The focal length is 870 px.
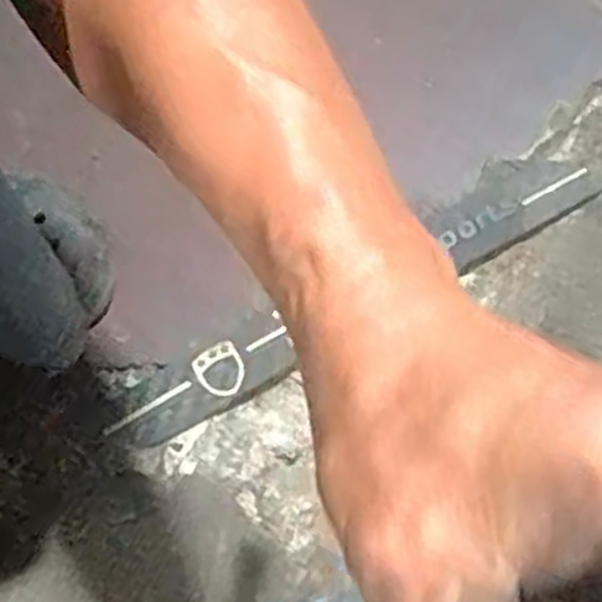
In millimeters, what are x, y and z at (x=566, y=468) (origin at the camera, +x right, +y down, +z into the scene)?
(48, 30, 157)

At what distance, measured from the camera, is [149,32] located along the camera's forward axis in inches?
9.19

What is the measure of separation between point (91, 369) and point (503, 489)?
40.6 centimetres

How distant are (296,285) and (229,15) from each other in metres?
0.08

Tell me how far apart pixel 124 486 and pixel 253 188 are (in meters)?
0.34

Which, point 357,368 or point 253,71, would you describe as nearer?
point 357,368

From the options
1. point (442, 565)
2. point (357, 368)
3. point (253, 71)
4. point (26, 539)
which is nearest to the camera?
point (442, 565)

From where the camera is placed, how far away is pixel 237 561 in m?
0.49

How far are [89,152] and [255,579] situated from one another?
294mm

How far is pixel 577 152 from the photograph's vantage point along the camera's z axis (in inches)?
22.60

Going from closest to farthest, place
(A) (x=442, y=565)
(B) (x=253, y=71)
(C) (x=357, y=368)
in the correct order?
(A) (x=442, y=565) → (C) (x=357, y=368) → (B) (x=253, y=71)

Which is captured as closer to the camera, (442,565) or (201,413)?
(442,565)

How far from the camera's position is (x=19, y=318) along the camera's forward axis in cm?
52.2

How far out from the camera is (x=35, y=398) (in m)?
0.53

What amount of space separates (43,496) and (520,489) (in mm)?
403

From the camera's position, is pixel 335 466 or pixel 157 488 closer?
pixel 335 466

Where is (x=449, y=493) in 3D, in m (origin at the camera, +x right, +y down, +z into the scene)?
(0.028, 0.036, 0.167)

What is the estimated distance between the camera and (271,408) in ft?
1.75

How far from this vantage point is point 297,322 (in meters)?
0.21

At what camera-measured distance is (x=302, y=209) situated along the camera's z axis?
213mm

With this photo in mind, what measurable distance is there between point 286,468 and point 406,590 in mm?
372

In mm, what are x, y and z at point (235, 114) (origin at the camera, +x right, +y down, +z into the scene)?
(-17, -49, 224)

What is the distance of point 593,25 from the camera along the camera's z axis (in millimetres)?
585
